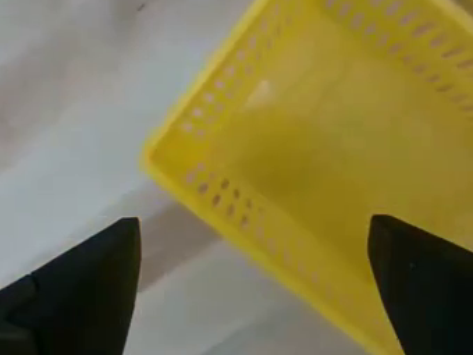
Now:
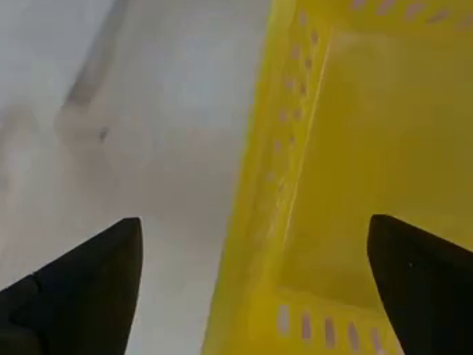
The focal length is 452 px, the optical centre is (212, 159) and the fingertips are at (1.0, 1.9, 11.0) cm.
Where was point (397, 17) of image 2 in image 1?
[344, 21]
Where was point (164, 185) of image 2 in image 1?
[163, 58]
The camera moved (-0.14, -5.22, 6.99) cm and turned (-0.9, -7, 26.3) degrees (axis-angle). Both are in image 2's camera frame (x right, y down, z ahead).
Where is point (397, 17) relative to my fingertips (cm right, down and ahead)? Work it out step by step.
Same point in image 1: (344, 21)
Lens distortion: small
Corrected for the turn = (344, 21) rotated by (0.9, 7, -26.3) degrees = (324, -50)
Shift in x = 324 − 397 = -73 px
Pixels from centre = 324 − 212 = 112 px
Depth = (focal length × move right − pixels from centre × move ahead) / shift = (452 × (-0.14) − 112 × 6.99) / (-73) = (-63.28 − 782.88) / (-73) = -846.16 / (-73) = 11.6 cm
Right of the camera = (x − centre x) × depth / focal length = (397 − 212) × 11.6 / 452 = 4.7 cm
Down from the camera = (y − centre y) × depth / focal length = (17 − 159) × 11.6 / 452 = -3.6 cm
From the fingertips = (right, down, depth) − fingertips = (4.7, -3.6, 11.6) − (1.0, 1.9, 11.0) = (3.7, -5.5, 0.6) cm
If I closed now, would that point be between the fingertips? no
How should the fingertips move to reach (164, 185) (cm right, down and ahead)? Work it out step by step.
Same point in image 1: (163, 58)
Lens distortion: small
Corrected for the turn = (163, 58) rotated by (0.9, 7, -26.3) degrees = (176, 72)
Shift in y = 72 − 185 = -113 px
Pixels from centre = 72 − 159 = -87 px
Depth = (focal length × move down − pixels from centre × move ahead) / shift = (452 × (-5.22) − (-87) × 6.99) / (-113) = (-2359.44 − (-608.13)) / (-113) = -1751.31 / (-113) = 15.5 cm
Right of the camera = (x − centre x) × depth / focal length = (164 − 212) × 15.5 / 452 = -1.6 cm
Down from the camera = (y − centre y) × depth / focal length = (185 − 159) × 15.5 / 452 = 0.9 cm
From the fingertips = (right, down, depth) − fingertips = (-1.6, 0.9, 15.5) − (1.0, 1.9, 11.0) = (-2.6, -1.0, 4.5) cm
If I closed now, would that point be between the fingertips? no
